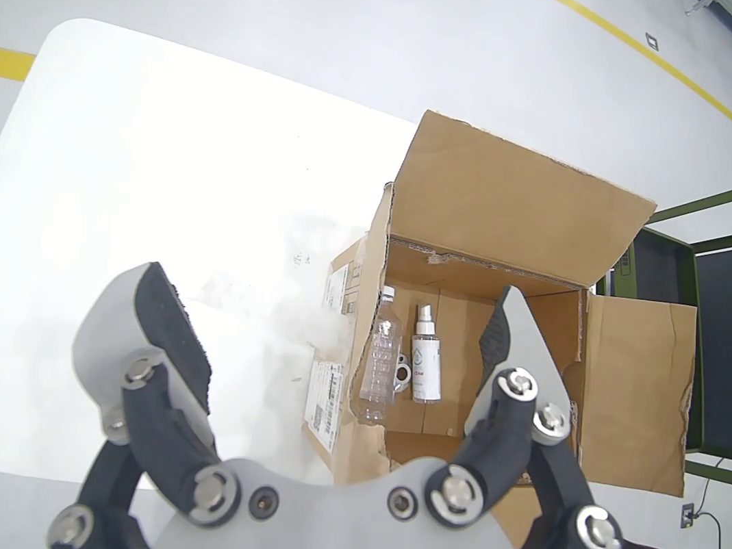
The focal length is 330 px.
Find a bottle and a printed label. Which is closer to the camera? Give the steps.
Bottle: at (426, 346), depth ~ 46.4 cm
Printed label: at (326, 378), depth ~ 36.9 cm
Compare the depths: 36.9 < 46.4
Answer: printed label
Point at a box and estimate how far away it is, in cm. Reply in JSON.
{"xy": [475, 215], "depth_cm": 33.2}
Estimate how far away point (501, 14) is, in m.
1.577
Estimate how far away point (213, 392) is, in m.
0.413
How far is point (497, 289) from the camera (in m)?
0.473
